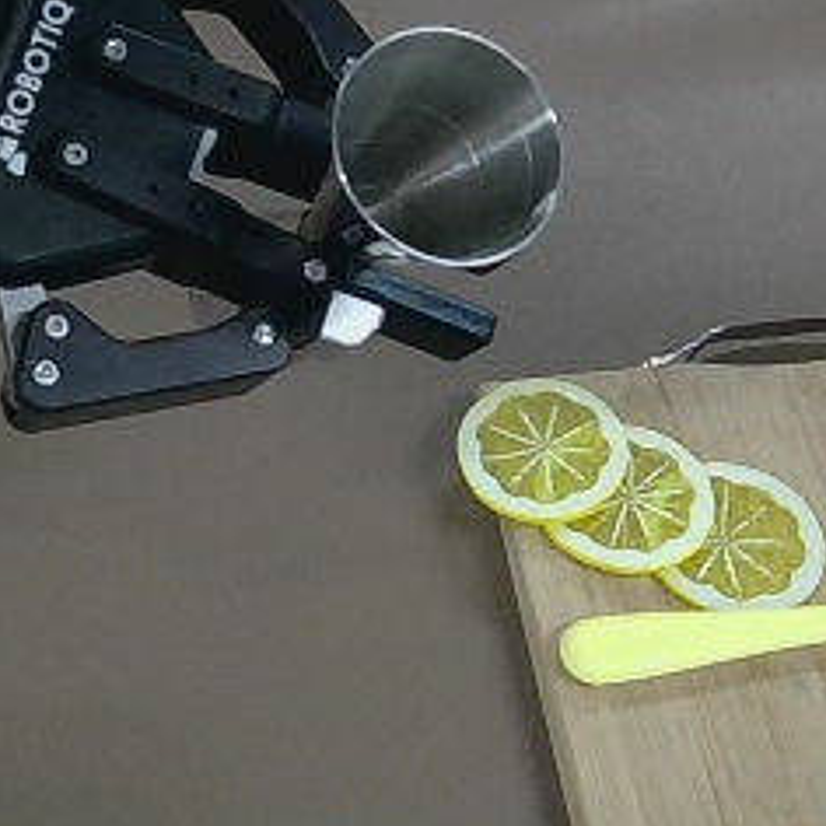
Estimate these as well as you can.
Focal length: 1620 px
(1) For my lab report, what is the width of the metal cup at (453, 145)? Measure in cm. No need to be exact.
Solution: about 5 centimeters
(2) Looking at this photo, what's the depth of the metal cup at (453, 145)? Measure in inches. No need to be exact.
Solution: about 15 inches
